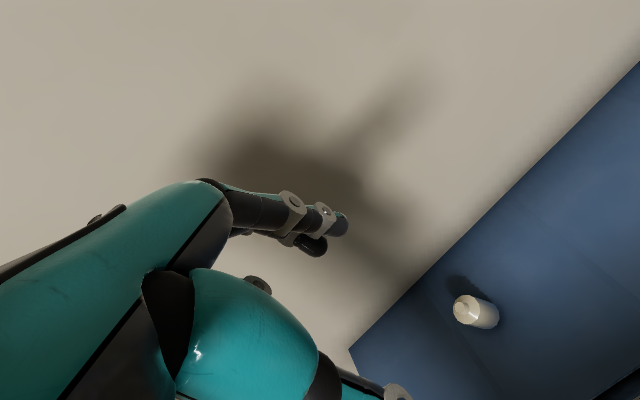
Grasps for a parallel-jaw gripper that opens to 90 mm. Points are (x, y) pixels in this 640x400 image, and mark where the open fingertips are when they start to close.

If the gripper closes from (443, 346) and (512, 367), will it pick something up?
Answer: No

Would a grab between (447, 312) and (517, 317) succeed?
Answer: Yes

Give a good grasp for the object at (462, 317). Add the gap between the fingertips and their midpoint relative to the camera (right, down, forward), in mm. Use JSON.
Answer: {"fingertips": [[474, 341], [485, 286]], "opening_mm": 44, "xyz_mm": [127, 90, 291]}

